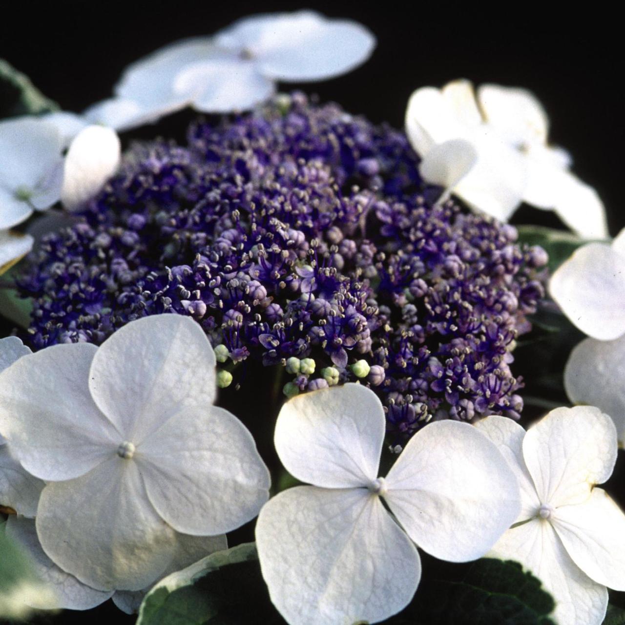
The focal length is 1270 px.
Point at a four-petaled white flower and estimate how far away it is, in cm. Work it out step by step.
Location: (234, 66)
Opposite edges: (87, 111), (367, 31)
Size in pixels = √((367 − 87)² + (111 − 31)²) = 291 px
True size ≈ 5.8 cm
Depth = focal length × true size ÷ size in pixels = 1270 × 5.8 ÷ 291 = 25.3 cm
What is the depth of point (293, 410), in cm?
17.3
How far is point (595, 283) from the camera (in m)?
0.201
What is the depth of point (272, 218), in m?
0.186
